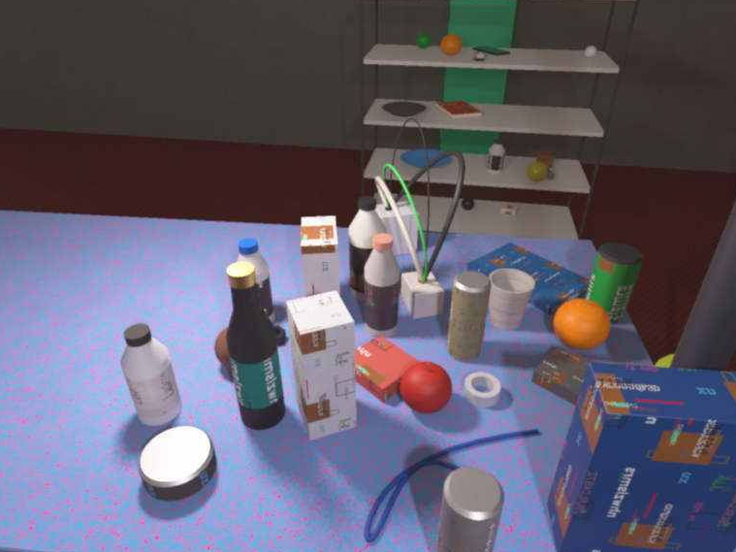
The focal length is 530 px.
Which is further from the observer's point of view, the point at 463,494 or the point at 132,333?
the point at 132,333

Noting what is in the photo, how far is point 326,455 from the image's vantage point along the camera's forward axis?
2.163 ft

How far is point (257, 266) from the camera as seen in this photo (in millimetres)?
816

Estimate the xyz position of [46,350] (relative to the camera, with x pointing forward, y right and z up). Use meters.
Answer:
(0.825, -0.502, -0.117)

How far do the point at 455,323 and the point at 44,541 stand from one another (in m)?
0.559

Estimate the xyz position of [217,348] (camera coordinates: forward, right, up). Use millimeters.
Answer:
(757, -215, -104)

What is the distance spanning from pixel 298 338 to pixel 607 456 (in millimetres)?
333

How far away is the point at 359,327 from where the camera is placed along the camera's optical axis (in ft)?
2.859

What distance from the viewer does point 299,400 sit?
0.701 metres

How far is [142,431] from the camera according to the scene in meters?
0.692

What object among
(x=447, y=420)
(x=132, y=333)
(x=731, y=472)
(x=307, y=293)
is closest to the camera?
(x=731, y=472)

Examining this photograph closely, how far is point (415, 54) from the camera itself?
193.1 cm

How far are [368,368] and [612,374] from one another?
357 millimetres

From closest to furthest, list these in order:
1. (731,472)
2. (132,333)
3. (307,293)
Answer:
(731,472) → (132,333) → (307,293)

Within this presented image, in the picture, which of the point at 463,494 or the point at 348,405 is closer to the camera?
the point at 463,494

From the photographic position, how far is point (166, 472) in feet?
1.962

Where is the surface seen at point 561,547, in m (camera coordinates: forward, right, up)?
(0.543, 0.199, -0.279)

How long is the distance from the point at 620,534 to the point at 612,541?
0.048ft

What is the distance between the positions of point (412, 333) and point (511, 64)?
1.302 m

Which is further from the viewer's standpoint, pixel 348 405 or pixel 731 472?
pixel 348 405

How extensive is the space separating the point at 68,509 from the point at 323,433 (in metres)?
0.299

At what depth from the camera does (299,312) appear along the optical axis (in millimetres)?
614

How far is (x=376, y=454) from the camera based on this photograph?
660 millimetres
